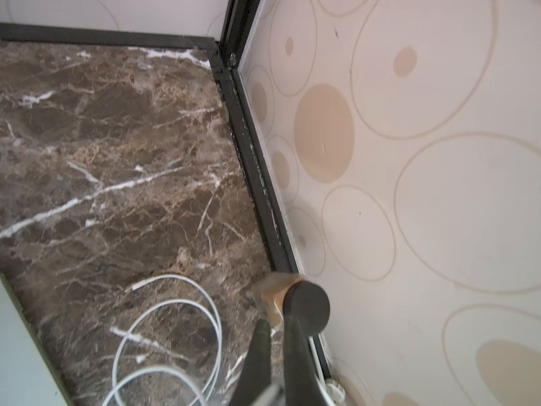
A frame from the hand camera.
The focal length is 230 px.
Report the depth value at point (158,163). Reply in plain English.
Point (158,163) appears at a camera distance of 27.8cm.
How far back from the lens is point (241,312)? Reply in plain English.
The range from the camera to point (241,312) is 27.9cm.
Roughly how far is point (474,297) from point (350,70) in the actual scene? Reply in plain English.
distance from point (474,297) to point (350,70) is roughly 20.2cm
